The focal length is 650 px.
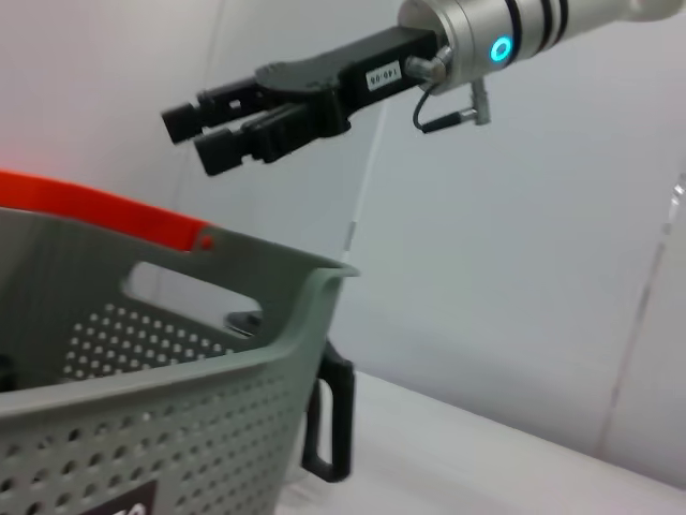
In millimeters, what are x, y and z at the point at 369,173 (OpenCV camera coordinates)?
(47, -127, 935)

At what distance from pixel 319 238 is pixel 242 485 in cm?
63.6

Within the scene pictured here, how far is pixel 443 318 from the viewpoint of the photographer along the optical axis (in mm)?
888

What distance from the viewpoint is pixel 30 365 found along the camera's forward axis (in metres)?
0.455

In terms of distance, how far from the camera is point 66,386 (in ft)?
0.618

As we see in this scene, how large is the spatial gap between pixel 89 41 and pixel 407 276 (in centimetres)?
51.9

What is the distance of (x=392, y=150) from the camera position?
0.920 meters

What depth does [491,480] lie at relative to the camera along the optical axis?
637 millimetres

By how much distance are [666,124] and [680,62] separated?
0.243ft

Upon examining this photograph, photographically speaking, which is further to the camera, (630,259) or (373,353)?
(373,353)

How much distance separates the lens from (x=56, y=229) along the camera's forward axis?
1.467ft

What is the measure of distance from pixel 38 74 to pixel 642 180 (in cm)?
66.2

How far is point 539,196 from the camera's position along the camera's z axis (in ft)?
2.751

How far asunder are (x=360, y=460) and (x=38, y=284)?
1.060 ft

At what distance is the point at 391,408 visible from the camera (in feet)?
2.586

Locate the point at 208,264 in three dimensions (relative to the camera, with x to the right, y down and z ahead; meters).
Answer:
(-0.083, 0.002, 0.424)

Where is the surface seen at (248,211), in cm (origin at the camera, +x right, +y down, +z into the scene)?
(-11.3, -6.4, 83.7)

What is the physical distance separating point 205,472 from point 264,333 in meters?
0.139

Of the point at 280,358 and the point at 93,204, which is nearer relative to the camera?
the point at 280,358

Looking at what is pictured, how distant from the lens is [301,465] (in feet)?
1.651

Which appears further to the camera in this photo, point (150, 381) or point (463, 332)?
point (463, 332)

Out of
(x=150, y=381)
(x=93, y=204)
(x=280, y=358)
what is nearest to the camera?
(x=150, y=381)

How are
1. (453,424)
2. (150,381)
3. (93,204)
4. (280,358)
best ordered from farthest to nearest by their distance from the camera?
(453,424) → (93,204) → (280,358) → (150,381)
